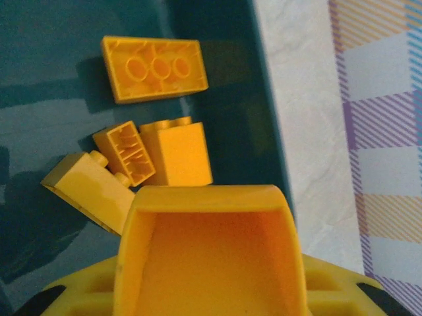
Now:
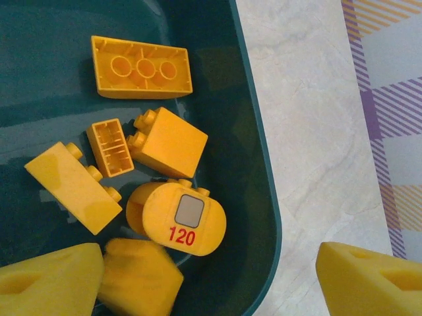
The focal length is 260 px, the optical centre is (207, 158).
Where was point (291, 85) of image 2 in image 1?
[284, 96]
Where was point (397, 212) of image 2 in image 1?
[366, 220]
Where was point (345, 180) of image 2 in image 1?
[327, 191]
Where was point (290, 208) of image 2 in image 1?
hidden
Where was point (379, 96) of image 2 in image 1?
[357, 109]
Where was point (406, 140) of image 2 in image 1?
[378, 152]
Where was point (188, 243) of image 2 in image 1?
hidden
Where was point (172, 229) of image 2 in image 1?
hidden
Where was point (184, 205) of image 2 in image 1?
hidden
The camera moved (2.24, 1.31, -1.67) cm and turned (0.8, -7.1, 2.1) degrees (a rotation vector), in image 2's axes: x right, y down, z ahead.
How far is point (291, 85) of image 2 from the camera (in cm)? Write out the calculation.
Same point in image 1: (284, 96)
Lens distortion: small
With the camera's turn undone = (284, 96) rotated by (-0.8, 7.1, -2.1) degrees = (318, 94)
Parallax in x = 318 − 291 = 27 px
Pixels from centre = 318 − 207 = 111 px
Depth = (focal length × move right − pixels from centre × move ahead) / parallax = (260 × 2.24 − 111 × (-1.67)) / 27 = (582.4 − (-185.37)) / 27 = 767.77 / 27 = 28.4 cm
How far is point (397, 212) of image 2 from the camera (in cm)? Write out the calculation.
Same point in image 1: (366, 220)
Lens distortion: small
With the camera's turn undone = (366, 220) rotated by (-0.8, 7.1, -2.1) degrees = (417, 223)
Parallax in x = 417 − 397 = 20 px
Pixels from centre = 417 − 207 = 210 px
Depth = (focal length × move right − pixels from centre × move ahead) / parallax = (260 × 2.24 − 210 × (-1.67)) / 20 = (582.4 − (-350.7)) / 20 = 933.1 / 20 = 46.7 cm
